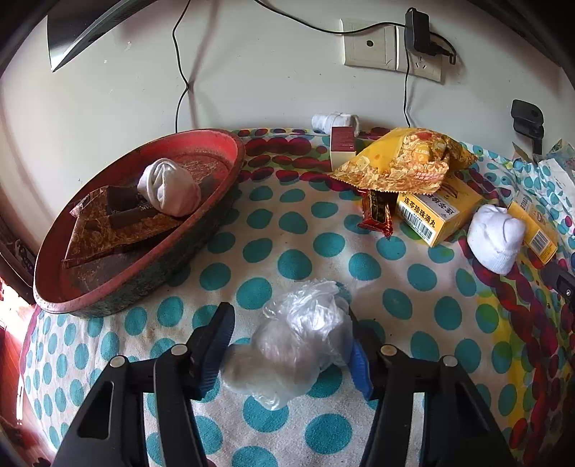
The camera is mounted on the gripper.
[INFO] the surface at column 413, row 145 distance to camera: 152 mm
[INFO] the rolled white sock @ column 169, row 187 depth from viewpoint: 163 mm
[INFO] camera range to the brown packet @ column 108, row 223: 148 mm
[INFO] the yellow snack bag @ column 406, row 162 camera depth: 155 mm
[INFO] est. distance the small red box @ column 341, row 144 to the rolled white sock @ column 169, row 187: 181 mm
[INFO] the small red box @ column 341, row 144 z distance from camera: 220 mm
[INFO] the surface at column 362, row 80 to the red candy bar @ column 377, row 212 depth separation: 98 mm
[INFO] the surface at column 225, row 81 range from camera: 281 mm
